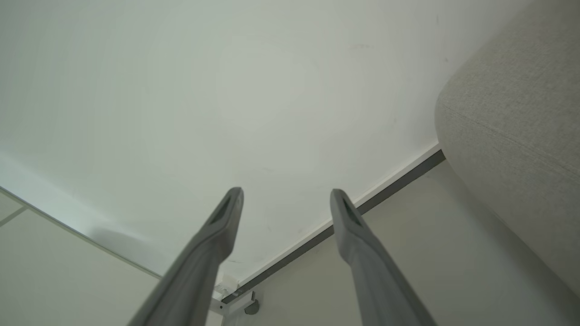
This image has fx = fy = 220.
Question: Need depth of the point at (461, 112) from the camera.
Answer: 30.8 cm

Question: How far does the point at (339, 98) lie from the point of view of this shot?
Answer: 59.3 cm

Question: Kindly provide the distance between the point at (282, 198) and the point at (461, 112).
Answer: 56.7 cm

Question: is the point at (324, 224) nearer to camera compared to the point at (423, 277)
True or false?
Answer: false

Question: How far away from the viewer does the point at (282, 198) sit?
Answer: 78.2 cm

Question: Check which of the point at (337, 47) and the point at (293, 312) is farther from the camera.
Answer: the point at (293, 312)

